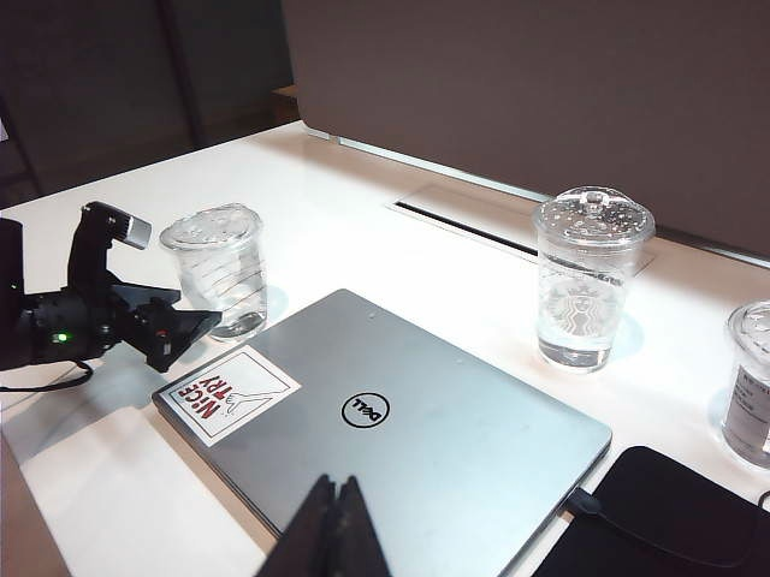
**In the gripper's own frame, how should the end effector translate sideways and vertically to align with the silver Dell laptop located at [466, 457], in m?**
0.060 to the right; 0.240 down

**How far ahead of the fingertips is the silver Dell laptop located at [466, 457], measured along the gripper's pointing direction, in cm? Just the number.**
22.0

